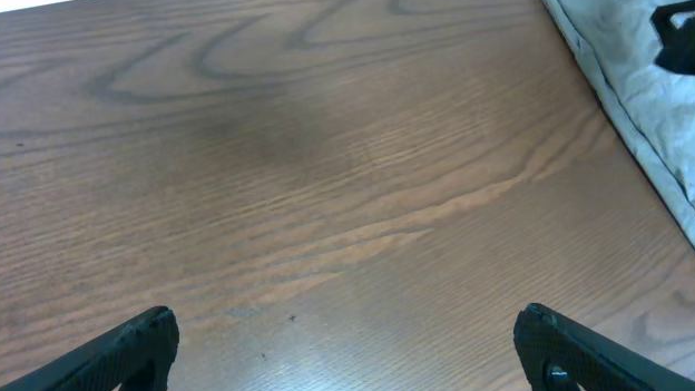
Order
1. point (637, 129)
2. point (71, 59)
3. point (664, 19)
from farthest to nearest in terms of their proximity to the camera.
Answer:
point (637, 129), point (664, 19), point (71, 59)

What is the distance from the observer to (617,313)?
15.07 inches

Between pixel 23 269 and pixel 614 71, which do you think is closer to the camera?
pixel 23 269

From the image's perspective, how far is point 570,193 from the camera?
1.358 feet

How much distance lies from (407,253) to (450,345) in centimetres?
9.4

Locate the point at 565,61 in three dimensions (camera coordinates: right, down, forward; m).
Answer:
(0.285, -0.175, 0.470)

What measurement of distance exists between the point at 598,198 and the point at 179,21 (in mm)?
505

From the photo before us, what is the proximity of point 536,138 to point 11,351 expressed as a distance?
533 millimetres

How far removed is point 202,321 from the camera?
30.1 cm

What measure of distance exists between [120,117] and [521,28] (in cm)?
48.2

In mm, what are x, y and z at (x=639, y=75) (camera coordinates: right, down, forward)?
(386, -159, 472)

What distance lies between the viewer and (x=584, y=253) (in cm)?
39.6

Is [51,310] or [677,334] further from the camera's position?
[677,334]

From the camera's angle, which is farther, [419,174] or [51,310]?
[419,174]

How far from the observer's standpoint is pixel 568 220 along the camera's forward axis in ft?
1.323

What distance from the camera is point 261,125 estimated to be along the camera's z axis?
0.360 m

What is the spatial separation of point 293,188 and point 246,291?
103mm

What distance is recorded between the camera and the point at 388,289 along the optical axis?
341 mm

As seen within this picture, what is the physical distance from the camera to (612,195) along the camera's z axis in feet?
1.396

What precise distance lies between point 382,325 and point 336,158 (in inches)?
6.54

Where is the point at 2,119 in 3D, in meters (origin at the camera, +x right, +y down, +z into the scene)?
(-0.299, -0.066, 0.312)

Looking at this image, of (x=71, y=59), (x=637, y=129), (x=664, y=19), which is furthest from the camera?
(x=637, y=129)

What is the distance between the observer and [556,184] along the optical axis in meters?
0.413
